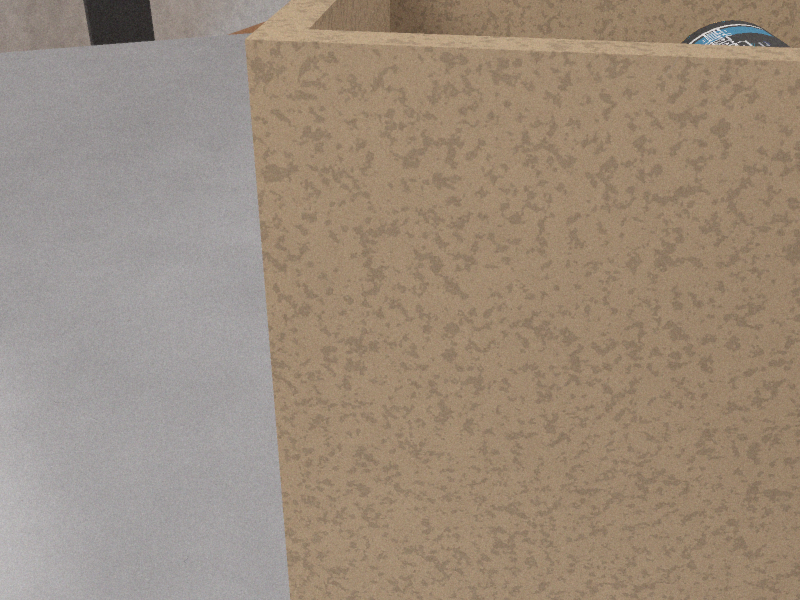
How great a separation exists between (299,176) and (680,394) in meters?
0.133

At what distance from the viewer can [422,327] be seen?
260 mm

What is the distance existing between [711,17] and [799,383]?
19.8 cm

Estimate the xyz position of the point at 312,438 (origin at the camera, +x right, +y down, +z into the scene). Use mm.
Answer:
(-30, 47, 288)

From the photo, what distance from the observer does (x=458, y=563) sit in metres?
0.309

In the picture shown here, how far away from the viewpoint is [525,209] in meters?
0.237

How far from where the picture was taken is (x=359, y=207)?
242 millimetres

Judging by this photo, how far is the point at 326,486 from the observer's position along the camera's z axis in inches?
11.73

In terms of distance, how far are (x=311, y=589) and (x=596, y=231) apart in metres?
0.181

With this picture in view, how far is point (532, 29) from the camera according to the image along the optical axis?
0.392 meters

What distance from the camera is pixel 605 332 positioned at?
0.253 meters

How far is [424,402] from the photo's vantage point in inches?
10.80

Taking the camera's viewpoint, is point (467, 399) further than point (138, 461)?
No

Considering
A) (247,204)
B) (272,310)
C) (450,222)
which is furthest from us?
(247,204)

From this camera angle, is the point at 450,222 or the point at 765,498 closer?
the point at 450,222

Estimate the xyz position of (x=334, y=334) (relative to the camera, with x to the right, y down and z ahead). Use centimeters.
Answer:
(-2.1, 1.1, 26.5)

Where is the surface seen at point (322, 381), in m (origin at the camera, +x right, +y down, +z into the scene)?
(-0.025, 0.026, 0.275)

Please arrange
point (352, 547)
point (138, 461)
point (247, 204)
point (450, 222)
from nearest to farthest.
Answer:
point (450, 222)
point (352, 547)
point (138, 461)
point (247, 204)

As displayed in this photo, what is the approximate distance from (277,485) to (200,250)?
0.254 m

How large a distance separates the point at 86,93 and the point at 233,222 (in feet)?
1.278

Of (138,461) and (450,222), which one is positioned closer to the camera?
(450,222)

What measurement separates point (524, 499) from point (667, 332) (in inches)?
3.13

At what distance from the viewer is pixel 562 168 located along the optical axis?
22.9 centimetres
